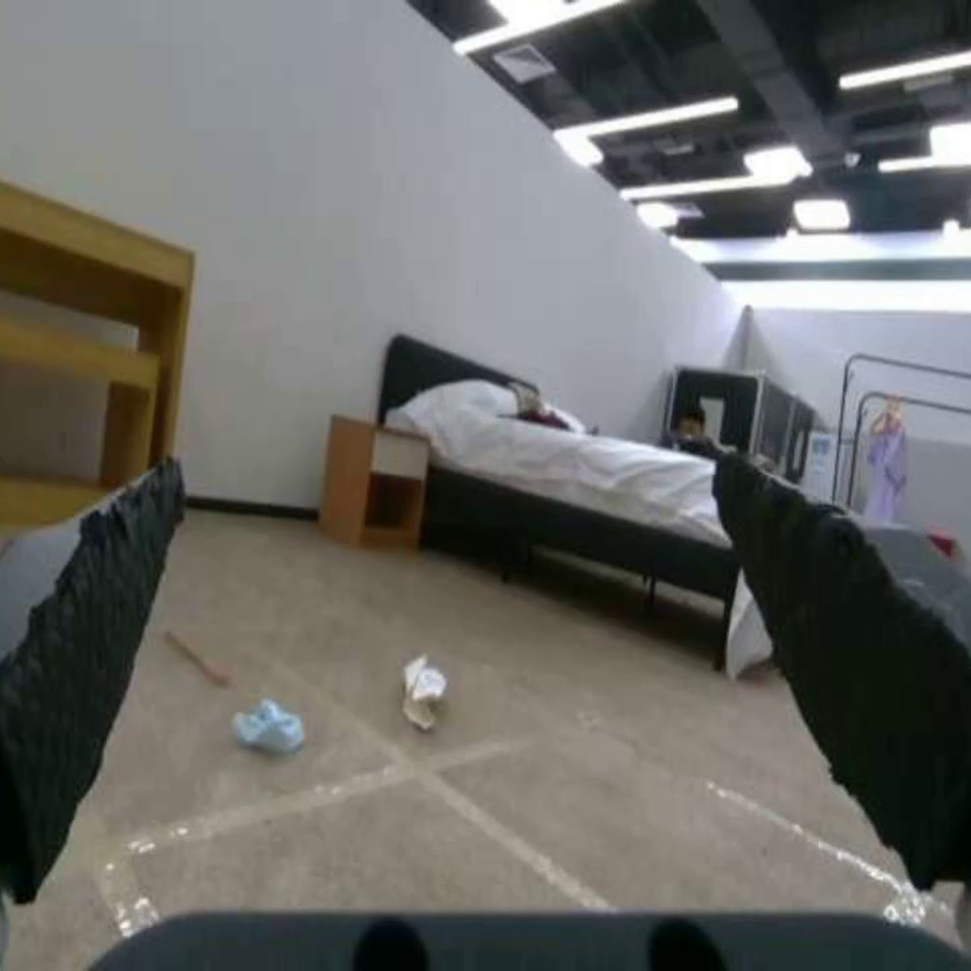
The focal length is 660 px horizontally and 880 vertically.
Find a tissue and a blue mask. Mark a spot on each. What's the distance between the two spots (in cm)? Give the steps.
Tissue: at (421, 689), depth ≈ 133.7 cm
Blue mask: at (267, 730), depth ≈ 107.0 cm
Difference in the image plane ≈ 26.0 cm
Depth difference = 133.7 − 107.0 = 26.7 cm
Total distance = √(difference in the image plane² + depth difference²) = √(26.0² + 26.7²) = 37.3 cm
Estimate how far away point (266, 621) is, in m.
1.73
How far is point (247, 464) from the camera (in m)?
3.07
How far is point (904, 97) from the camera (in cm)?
588.0
